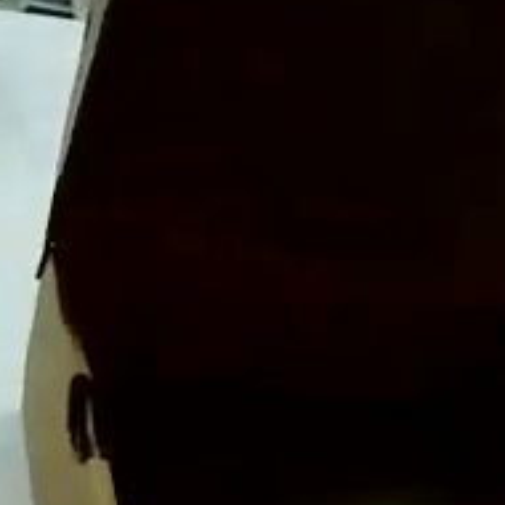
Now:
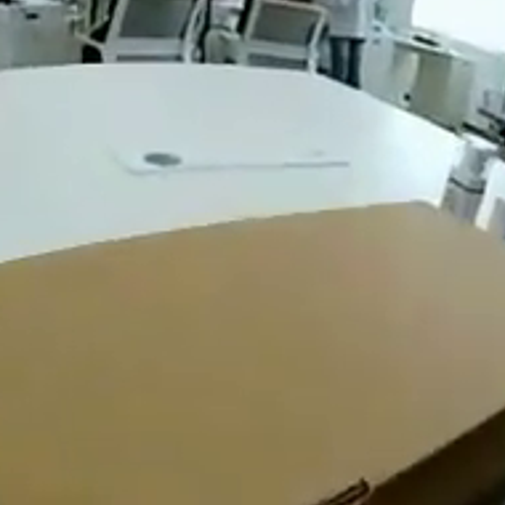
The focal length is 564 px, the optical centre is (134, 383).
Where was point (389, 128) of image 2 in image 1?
hidden
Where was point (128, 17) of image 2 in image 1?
hidden
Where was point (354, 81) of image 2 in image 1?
hidden
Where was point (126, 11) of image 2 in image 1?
hidden
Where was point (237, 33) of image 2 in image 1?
hidden
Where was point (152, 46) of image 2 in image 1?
hidden
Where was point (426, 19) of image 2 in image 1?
out of view
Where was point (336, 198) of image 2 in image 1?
hidden
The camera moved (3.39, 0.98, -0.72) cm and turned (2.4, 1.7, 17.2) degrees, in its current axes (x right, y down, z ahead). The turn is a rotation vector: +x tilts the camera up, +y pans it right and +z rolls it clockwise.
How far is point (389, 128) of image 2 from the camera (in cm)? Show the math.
Match in image 1: hidden, so can't triangulate
Estimated depth ≈ 79.9 cm
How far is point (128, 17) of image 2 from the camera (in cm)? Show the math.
Match in image 1: hidden, so can't triangulate
Estimated depth ≈ 220.9 cm
